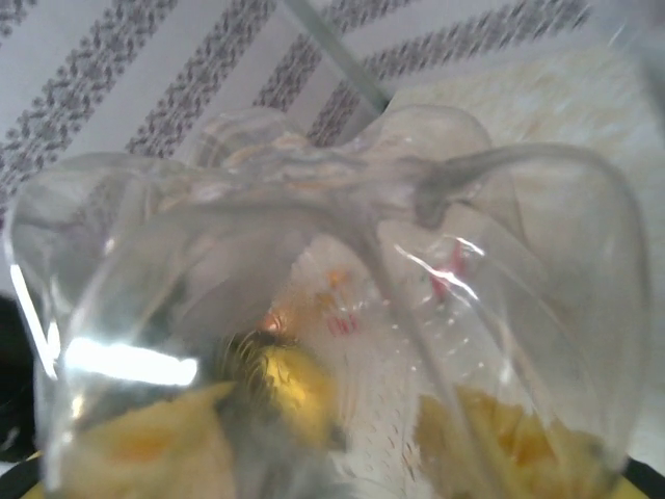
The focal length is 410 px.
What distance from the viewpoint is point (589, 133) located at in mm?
526

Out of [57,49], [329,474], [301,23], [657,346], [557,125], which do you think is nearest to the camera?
[329,474]

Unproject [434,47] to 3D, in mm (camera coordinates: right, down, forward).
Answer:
(191, -386, 759)

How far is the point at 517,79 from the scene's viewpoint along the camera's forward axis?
0.673m

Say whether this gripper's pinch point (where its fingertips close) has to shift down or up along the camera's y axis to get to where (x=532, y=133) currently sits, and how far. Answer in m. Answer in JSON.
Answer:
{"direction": "up", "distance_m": 0.211}

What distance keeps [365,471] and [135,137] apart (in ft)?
2.333

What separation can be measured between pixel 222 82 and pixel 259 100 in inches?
3.10

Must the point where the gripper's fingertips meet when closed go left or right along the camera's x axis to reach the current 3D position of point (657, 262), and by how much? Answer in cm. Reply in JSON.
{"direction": "right", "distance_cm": 31.6}

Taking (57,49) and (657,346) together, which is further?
(57,49)

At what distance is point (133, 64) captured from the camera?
677mm

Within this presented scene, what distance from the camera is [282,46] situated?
0.824 m

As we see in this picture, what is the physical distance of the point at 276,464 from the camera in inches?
5.10

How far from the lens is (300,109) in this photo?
0.873m

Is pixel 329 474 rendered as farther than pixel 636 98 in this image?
No

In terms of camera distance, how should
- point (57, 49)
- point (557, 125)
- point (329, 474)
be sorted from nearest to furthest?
point (329, 474)
point (557, 125)
point (57, 49)

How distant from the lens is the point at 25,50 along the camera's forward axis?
59.4 centimetres

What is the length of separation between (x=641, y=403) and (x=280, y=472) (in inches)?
14.40

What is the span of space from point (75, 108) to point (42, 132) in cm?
6.2

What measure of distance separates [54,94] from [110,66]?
97mm

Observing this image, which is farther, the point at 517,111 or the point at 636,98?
the point at 517,111

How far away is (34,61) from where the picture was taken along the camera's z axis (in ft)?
1.973

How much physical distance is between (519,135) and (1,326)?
2.094 ft

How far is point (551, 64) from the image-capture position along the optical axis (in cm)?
63.6

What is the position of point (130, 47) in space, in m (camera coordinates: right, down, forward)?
(-0.335, -0.342, 0.670)

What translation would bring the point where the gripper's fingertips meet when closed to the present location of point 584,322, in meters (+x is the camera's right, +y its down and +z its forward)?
(0.166, 0.010, 0.174)

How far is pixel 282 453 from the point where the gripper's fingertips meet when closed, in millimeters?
52

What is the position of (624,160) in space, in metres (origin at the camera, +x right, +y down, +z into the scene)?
(0.343, -0.109, 0.474)
